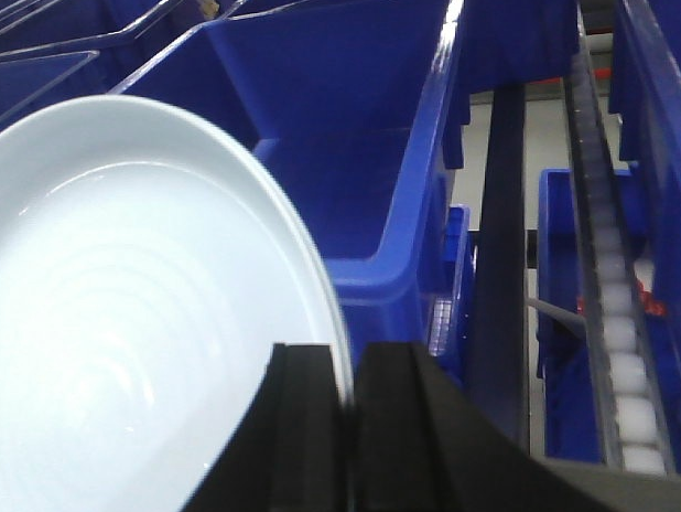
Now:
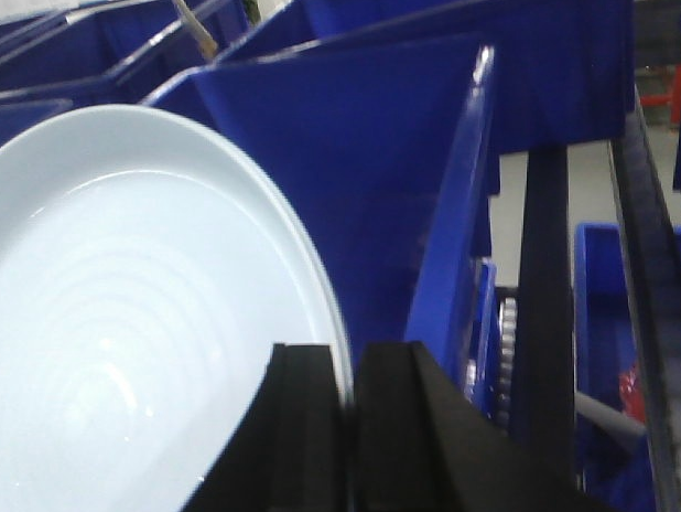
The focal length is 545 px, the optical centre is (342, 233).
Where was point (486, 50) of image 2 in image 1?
[456, 0]
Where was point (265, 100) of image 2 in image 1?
[269, 49]
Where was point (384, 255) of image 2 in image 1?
[374, 175]
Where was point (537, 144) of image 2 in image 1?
[499, 82]
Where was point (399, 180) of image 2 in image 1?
[385, 117]
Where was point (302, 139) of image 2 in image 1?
[301, 83]
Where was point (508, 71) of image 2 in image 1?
[475, 19]
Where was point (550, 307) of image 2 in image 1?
[507, 198]
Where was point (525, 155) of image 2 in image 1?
[490, 93]
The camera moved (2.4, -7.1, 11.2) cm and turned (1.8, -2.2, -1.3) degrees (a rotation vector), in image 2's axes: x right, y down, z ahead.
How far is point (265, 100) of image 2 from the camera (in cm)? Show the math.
Match in image 1: (269, 49)
Lens distortion: small
Without the rotation = (269, 49) rotated by (-1.8, 2.2, 1.3) degrees = (295, 67)
Disparity in y = 67 - 100 = -33 px
Pixels from centre = 67 - 233 = -166 px
Depth = (focal length × move down - pixels from centre × move ahead) / disparity = (545 × (-7.1) - (-166) × 11.2) / (-33) = (-3869.5 - (-1859.2)) / (-33) = -2010.3 / (-33) = 60.9 cm
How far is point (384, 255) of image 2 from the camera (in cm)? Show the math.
Match in image 1: (374, 175)
Lens distortion: small
Without the rotation = (374, 175) rotated by (-1.8, 2.2, 1.3) degrees = (396, 193)
Disparity in y = 193 - 255 = -62 px
Pixels from centre = 193 - 233 = -40 px
Depth = (focal length × move down - pixels from centre × move ahead) / disparity = (545 × (-7.1) - (-40) × 11.2) / (-62) = (-3869.5 - (-448)) / (-62) = -3421.5 / (-62) = 55.2 cm
